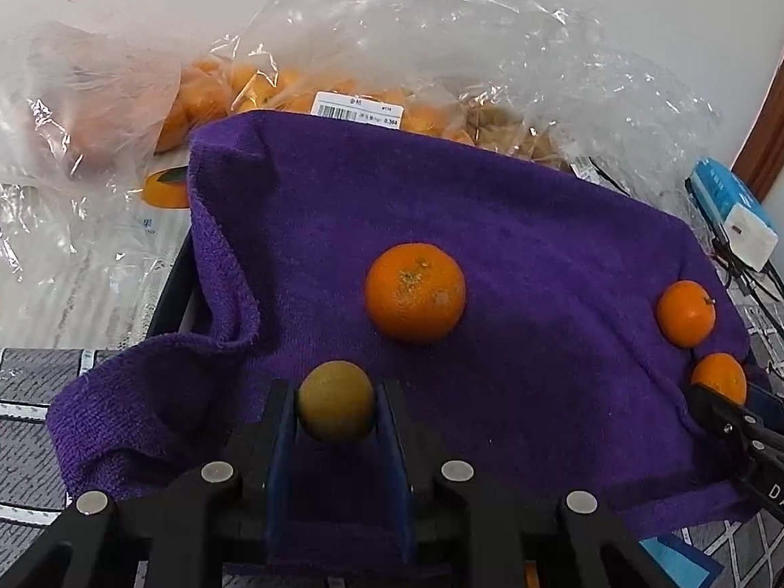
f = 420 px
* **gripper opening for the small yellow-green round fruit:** 0.022 metres
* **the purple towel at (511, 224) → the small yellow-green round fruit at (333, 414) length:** 0.182 metres
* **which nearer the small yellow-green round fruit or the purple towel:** the small yellow-green round fruit
